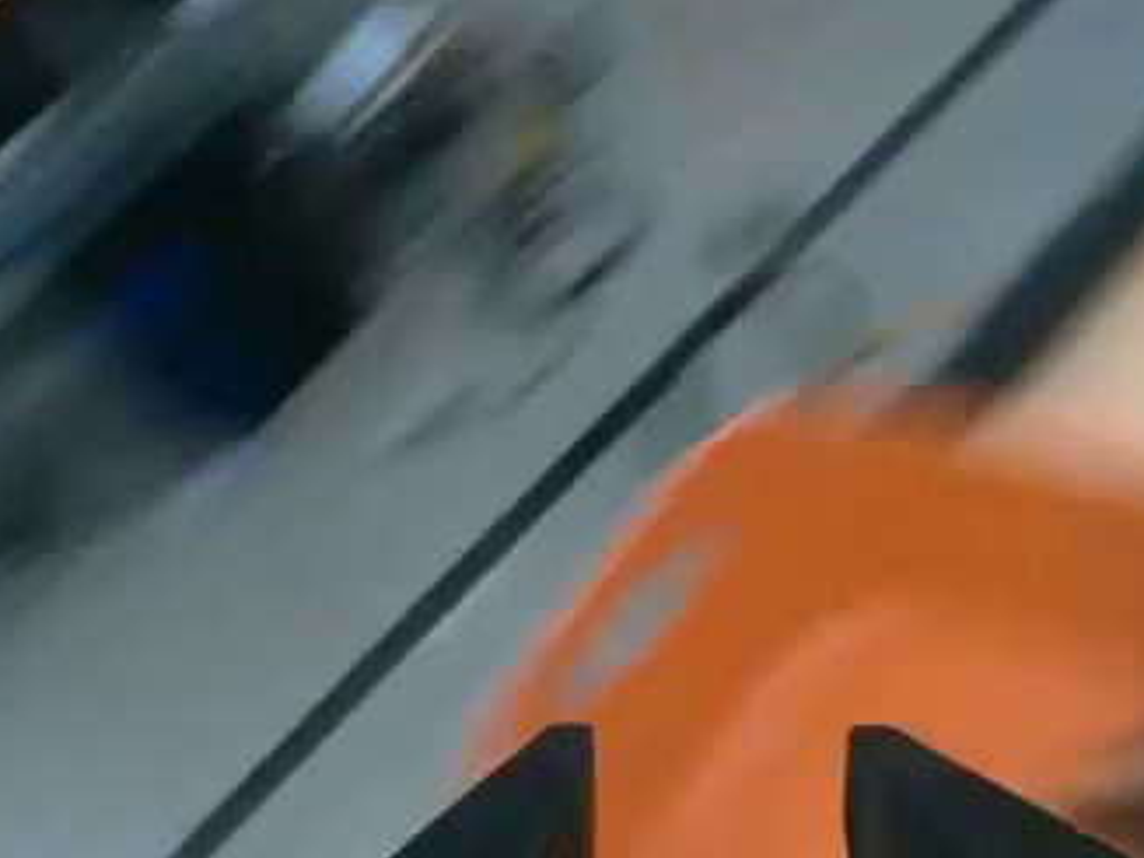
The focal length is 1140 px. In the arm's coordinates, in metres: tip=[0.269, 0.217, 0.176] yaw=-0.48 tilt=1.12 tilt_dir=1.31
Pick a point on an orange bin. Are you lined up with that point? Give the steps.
Orange bin: pixel (998, 604)
Spot straight below the gripper: below the image
Error right in the image ~ 0.021 m
Error up in the image ~ 0.140 m
Image right, in the arm's axes = (cos(yaw), sin(yaw)) = (cos(-0.48), sin(-0.48)) = (0.887, -0.462)
Image up, in the arm's axes = (-sin(yaw), cos(yaw)) = (0.462, 0.887)
Move = error right * image right + error up * image up = 0.021 * (0.887, -0.462) + 0.140 * (0.462, 0.887) = (0.083, 0.114) m
New position = tip + move = (0.269, 0.217) + (0.083, 0.114) = (0.352, 0.331) m
Distance to move = sqrt(0.083**2 + 0.114**2) = 0.141 m
Lined up (within 0.02 m)? 0.141 >= 0.02, so no
